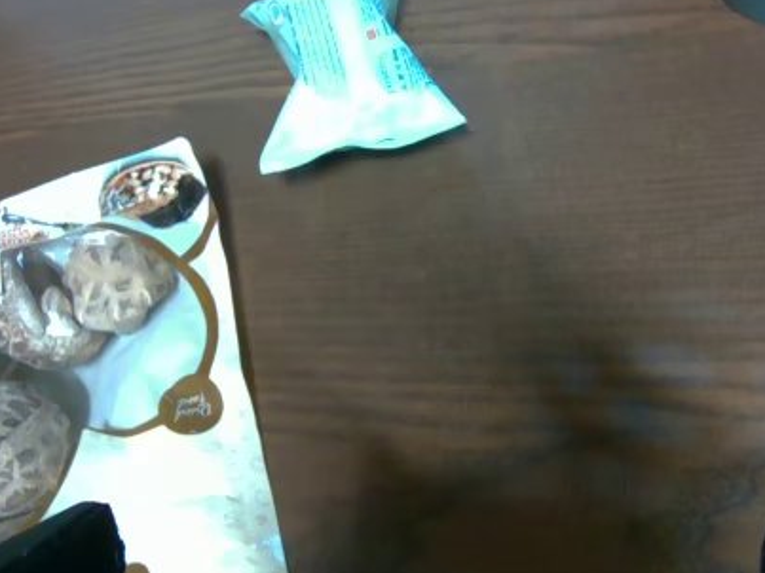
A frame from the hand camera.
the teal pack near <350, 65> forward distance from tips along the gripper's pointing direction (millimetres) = 208
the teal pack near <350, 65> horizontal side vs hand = left
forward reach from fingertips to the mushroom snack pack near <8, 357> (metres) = 0.121
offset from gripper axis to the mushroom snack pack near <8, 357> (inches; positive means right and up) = -5.7, -1.4
